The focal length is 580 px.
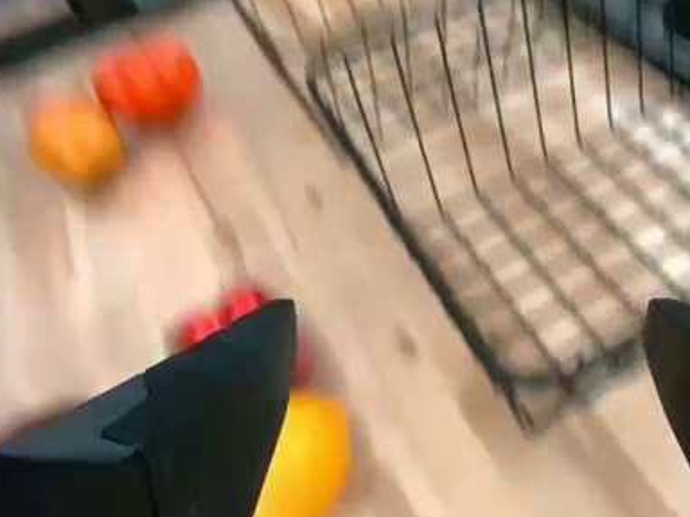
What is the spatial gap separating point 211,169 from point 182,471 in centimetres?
40.6

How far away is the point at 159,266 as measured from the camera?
411 mm

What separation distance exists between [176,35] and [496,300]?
43.6 centimetres

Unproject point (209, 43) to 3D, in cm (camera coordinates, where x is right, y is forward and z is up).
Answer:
(-12.6, 57.0, 20.4)

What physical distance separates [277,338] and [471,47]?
441 millimetres

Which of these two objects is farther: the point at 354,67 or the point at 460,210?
the point at 354,67

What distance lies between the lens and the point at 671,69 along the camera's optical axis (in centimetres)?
39.7

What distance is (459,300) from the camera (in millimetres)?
335

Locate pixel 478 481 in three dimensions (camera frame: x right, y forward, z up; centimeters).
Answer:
(6.4, 27.7, -10.6)

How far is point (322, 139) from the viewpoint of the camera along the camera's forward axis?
451mm

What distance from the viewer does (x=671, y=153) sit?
0.36 metres

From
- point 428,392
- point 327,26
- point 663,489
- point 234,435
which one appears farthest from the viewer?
point 327,26

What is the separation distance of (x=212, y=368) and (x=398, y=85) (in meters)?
0.42

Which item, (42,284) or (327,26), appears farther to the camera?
(327,26)

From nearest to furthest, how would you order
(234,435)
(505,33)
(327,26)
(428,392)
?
(234,435), (428,392), (505,33), (327,26)

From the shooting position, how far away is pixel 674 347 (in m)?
0.09

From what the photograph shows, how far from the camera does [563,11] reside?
0.47 m

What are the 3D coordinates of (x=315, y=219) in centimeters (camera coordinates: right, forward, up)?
(-1.9, 40.3, 2.7)

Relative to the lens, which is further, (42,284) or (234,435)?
(42,284)

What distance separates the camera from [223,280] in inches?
15.38

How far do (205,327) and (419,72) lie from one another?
0.29 meters

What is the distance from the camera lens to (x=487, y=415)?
294 mm

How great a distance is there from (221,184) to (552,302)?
0.25 metres
